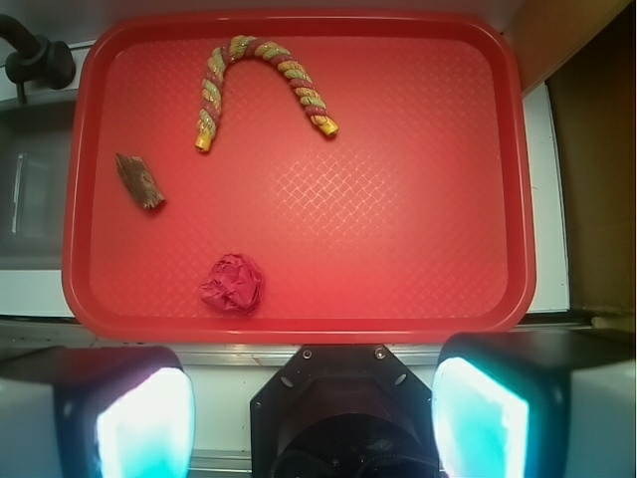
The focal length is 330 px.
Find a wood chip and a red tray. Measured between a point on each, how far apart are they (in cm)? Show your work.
Wood chip: at (140, 181), depth: about 28.6 cm
Red tray: at (418, 250), depth: about 29.0 cm
Offset in the image plane: about 25.4 cm
Depth offset = 29.0 - 28.6 = 0.4 cm
Total distance = sqrt(offset in the image plane^2 + depth offset^2) = sqrt(25.4^2 + 0.4^2) = 25.4 cm
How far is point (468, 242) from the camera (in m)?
0.290
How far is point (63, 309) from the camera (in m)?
0.297
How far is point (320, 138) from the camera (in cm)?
30.1
